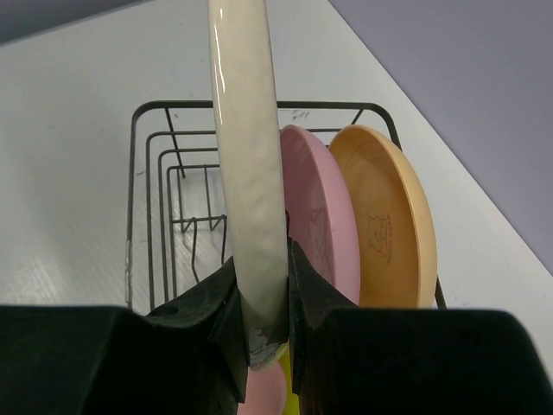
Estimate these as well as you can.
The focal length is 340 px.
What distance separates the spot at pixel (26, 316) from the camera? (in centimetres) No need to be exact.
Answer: 3 centimetres
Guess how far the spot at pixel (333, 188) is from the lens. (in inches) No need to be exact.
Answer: 8 inches
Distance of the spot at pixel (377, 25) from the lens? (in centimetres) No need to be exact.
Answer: 49 centimetres
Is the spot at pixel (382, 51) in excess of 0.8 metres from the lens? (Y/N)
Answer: N
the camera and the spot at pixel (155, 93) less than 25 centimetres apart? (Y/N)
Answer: N
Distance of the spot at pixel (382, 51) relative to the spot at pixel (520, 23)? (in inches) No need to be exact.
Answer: 7 inches
